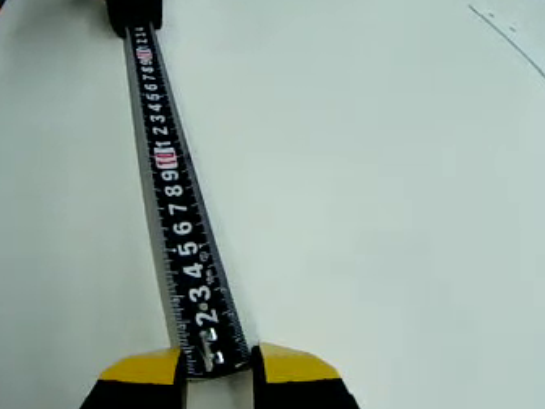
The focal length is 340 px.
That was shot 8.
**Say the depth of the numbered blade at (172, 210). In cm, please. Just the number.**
14.6

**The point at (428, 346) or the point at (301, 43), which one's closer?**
point at (428, 346)

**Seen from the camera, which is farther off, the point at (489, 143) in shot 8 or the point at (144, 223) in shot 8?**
point at (489, 143) in shot 8

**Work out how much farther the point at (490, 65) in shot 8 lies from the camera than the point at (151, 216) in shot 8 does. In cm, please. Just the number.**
12.0

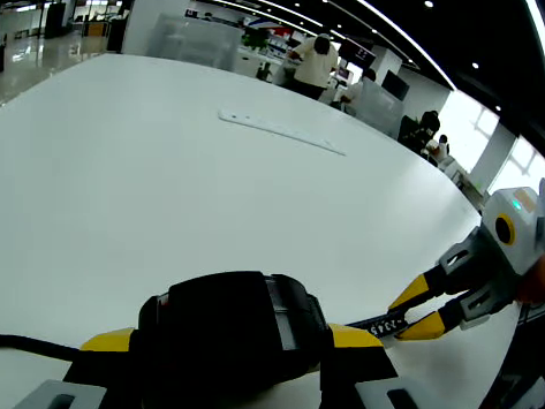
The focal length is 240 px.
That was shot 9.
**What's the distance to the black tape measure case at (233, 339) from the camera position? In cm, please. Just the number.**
6.8

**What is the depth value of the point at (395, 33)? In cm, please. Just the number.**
404.7

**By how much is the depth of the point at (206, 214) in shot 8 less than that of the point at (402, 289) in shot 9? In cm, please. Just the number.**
9.8

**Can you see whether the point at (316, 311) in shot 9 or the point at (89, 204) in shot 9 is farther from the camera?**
point at (89, 204) in shot 9

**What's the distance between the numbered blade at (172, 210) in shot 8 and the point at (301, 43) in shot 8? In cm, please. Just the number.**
17.2

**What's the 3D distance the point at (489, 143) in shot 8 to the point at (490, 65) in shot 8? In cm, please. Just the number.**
12.5

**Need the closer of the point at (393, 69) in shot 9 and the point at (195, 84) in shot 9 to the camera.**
point at (195, 84) in shot 9

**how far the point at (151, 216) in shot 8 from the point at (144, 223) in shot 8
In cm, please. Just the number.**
0.8

